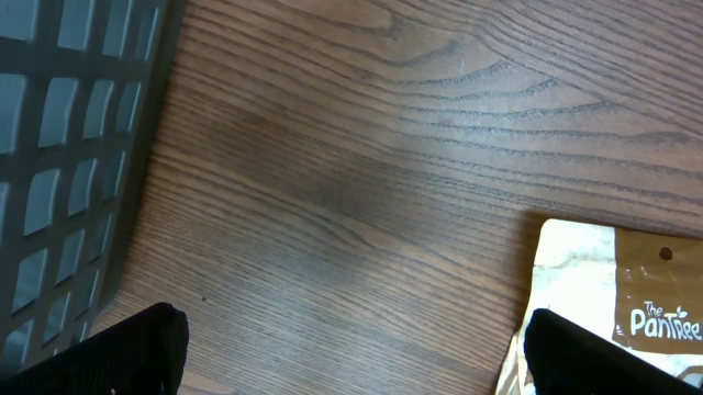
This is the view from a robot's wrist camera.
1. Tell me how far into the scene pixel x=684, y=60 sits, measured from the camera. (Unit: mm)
Depth: 198 mm.
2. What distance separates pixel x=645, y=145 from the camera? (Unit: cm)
The depth is 20.9 cm.
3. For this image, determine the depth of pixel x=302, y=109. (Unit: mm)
Approximately 218 mm.
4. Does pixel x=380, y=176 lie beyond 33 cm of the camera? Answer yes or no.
no
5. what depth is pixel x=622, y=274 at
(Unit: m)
It's 0.198 m away.
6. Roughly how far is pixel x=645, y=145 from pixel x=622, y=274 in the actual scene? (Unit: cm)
approx 7.9 cm
